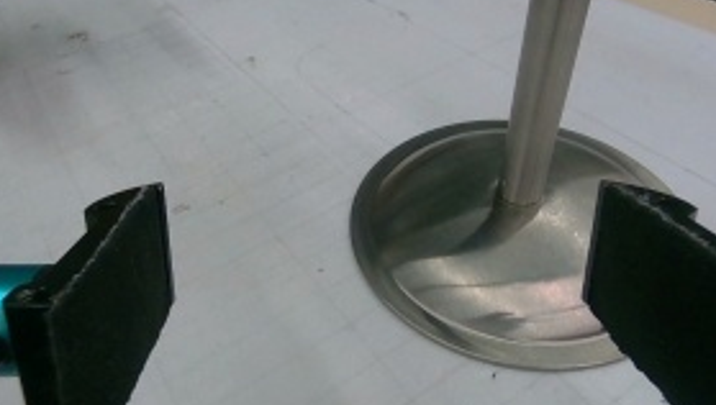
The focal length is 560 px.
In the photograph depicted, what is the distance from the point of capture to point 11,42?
1.396ft

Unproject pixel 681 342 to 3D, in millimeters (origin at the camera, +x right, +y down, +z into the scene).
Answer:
(47, 20, 85)

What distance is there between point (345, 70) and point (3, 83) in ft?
0.802

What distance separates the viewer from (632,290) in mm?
96

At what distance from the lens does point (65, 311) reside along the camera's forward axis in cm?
6.5

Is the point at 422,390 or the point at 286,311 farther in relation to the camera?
the point at 286,311

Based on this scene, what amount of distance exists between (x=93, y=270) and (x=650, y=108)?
12.15 inches

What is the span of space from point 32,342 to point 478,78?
313 mm

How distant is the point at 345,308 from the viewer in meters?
0.224

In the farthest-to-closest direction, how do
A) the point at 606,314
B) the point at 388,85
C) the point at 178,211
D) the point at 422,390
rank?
the point at 388,85, the point at 178,211, the point at 422,390, the point at 606,314

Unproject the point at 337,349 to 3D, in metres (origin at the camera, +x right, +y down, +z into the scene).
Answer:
(-0.008, 0.055, 0.211)

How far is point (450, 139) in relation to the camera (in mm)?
293

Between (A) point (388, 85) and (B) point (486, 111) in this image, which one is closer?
(B) point (486, 111)

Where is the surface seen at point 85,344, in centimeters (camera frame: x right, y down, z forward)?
(-3.5, 1.8, 7.0)

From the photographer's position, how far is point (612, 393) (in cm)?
19.3

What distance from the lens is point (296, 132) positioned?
31.3 centimetres

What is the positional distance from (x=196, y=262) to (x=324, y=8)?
26.1cm

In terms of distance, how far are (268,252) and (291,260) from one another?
1.2 centimetres

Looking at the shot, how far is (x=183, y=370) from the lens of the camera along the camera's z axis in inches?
8.16

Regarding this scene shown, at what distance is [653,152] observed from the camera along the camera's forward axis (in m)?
0.282

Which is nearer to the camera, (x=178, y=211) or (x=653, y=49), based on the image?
(x=178, y=211)

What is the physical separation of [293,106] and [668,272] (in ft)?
0.882

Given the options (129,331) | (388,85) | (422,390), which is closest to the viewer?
(129,331)
